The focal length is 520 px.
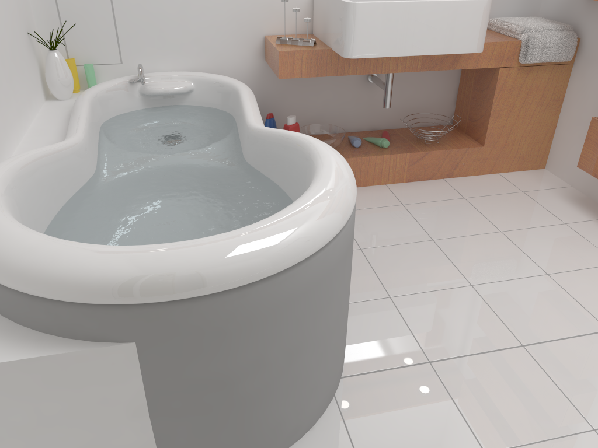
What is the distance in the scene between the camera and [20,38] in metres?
2.06

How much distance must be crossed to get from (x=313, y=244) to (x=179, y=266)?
29 cm

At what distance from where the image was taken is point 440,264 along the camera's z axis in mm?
2105

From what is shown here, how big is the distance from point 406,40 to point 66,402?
184cm

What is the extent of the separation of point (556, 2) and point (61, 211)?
2.60m

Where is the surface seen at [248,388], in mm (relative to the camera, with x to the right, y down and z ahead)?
(-114, 370, 1164)

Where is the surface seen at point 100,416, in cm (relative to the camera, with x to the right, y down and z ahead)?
(-42, 41, 109)

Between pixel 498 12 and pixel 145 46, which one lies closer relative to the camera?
pixel 145 46

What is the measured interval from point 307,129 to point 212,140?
803mm

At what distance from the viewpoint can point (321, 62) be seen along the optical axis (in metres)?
2.33

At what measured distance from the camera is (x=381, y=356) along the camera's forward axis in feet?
5.44

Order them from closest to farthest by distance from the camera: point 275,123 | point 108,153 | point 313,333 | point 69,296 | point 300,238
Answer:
1. point 69,296
2. point 300,238
3. point 313,333
4. point 108,153
5. point 275,123

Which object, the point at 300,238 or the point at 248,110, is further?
the point at 248,110

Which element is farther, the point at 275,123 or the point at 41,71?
the point at 275,123

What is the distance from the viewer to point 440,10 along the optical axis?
2.14 metres

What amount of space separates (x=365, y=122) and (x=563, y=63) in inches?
41.0

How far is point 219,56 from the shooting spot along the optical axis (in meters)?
2.57

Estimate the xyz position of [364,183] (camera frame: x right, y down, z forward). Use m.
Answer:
(0.34, -0.21, 2.70)

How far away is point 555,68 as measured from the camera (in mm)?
2622

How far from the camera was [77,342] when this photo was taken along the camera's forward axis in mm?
1014

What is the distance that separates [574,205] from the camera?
2.55 meters

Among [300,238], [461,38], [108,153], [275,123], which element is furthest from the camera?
[275,123]

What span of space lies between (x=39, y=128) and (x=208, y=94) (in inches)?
30.0
